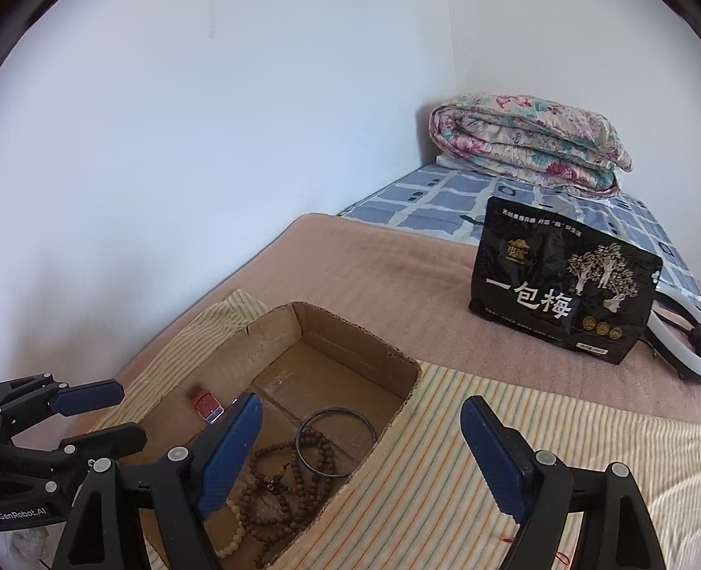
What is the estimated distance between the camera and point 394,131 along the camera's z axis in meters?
0.84

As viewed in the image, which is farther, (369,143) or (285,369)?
(369,143)

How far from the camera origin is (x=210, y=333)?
375 mm

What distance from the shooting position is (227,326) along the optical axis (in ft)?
1.25

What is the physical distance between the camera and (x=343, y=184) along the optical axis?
0.72 m

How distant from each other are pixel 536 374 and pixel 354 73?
2.479 ft

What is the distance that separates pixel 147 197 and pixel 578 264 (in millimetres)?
567

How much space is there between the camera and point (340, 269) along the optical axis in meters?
0.47

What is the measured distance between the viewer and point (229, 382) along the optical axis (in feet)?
0.91

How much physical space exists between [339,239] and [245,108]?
0.31 m

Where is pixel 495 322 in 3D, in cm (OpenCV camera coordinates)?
(18.5, 4.5, 34.1)

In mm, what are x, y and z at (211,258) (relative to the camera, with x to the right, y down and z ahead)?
(-241, -50, 471)

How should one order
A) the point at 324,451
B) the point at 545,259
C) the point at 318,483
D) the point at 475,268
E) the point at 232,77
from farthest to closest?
the point at 232,77 > the point at 475,268 > the point at 545,259 > the point at 324,451 > the point at 318,483

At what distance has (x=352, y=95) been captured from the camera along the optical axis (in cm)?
63.5

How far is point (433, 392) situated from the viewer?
10.68 inches

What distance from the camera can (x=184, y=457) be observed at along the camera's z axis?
64mm

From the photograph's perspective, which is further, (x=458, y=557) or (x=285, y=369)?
(x=285, y=369)

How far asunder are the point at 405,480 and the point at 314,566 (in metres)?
0.11

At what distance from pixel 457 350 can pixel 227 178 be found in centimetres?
44.4

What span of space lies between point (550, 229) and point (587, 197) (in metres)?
0.81

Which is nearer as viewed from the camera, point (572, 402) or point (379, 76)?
point (572, 402)

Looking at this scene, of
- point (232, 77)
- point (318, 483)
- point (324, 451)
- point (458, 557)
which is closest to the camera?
point (458, 557)

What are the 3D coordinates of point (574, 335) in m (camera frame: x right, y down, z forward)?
(0.267, 0.052, 0.271)
